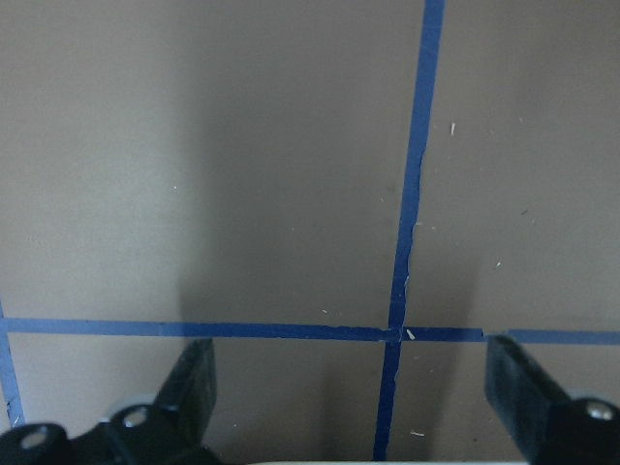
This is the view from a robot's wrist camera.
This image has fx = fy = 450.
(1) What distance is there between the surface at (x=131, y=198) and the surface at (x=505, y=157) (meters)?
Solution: 0.203 metres
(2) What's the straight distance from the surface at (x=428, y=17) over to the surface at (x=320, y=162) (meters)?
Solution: 0.088 metres
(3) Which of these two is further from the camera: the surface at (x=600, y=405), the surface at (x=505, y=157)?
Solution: the surface at (x=505, y=157)
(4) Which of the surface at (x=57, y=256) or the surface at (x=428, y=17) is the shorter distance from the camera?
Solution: the surface at (x=428, y=17)
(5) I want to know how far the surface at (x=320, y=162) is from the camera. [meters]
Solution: 0.241 metres
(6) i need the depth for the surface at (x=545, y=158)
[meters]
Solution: 0.244 metres
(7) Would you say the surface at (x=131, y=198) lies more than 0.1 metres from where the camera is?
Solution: yep
